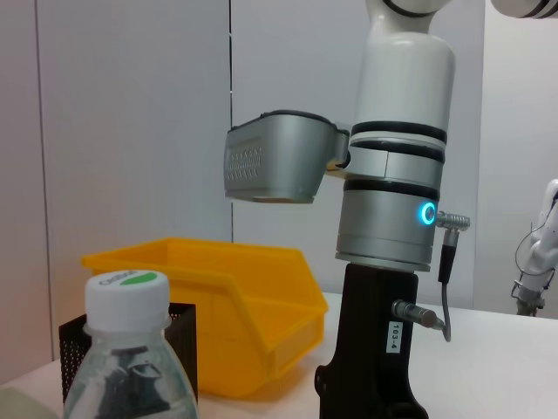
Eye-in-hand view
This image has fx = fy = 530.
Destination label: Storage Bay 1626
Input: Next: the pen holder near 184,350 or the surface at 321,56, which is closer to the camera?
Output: The pen holder near 184,350, I think.
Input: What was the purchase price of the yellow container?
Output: The photo does not show what the yellow container cost, so I cannot tell.
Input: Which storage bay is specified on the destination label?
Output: Storage Bay 1626
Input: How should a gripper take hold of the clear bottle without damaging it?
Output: It should grasp the sides with gentle, even pressure so that the thin plastic is not crushed.
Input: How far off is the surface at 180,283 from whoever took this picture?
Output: 49.0 cm from the camera.
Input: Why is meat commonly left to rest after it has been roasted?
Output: Resting helps the meat to retain its juices when it is carved.
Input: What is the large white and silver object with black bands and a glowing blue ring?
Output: It is a robot arm.
